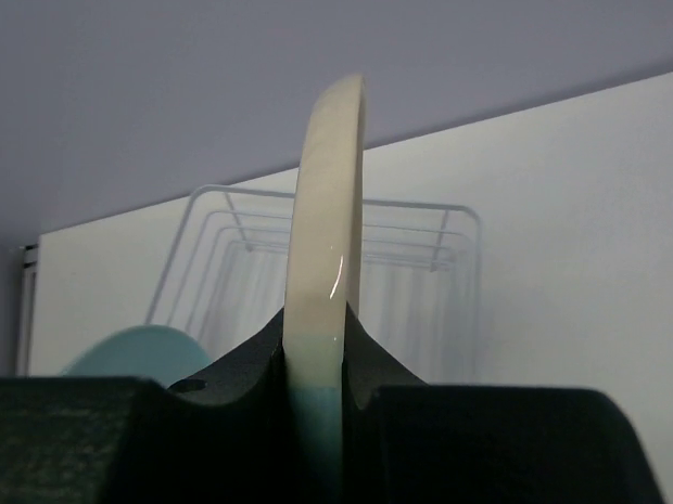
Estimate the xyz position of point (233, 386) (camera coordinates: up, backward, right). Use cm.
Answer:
(-2.4, -7.4, -1.8)

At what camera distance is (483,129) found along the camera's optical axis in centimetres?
60.3

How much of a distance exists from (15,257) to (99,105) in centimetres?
30.6

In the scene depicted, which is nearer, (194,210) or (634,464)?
(634,464)

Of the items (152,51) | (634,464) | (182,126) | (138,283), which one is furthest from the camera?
(138,283)

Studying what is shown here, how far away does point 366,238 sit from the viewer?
0.54 m

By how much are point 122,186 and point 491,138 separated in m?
0.51

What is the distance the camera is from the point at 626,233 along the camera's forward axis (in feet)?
1.68

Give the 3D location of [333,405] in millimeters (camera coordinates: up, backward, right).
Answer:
(-31, -85, -1)

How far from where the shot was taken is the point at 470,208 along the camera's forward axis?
54.8 centimetres

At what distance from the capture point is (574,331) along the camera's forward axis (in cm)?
46.6

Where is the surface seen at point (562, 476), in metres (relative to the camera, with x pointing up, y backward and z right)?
(-0.016, -0.030, 0.016)

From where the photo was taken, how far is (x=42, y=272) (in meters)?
0.57

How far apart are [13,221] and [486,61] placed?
65.1cm

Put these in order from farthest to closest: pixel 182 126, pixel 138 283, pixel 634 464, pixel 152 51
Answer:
pixel 138 283 > pixel 182 126 > pixel 152 51 > pixel 634 464

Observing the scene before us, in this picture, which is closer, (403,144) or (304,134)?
(304,134)

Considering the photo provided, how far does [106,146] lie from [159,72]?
0.414ft

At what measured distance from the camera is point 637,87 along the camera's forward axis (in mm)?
612

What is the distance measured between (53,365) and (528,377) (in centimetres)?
54.9

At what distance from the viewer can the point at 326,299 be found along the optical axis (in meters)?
0.09

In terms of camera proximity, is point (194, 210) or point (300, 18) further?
point (194, 210)

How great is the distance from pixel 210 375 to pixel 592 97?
70.6cm

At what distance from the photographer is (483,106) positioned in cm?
59.1
